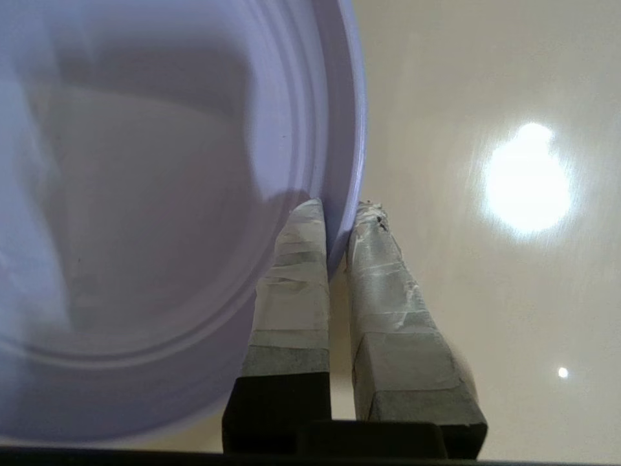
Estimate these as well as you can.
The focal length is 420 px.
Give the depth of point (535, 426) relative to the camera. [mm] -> 161mm
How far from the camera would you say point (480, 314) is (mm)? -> 153mm
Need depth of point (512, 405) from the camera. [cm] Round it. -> 16cm
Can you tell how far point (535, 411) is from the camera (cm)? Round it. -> 16cm
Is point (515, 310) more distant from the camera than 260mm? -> No
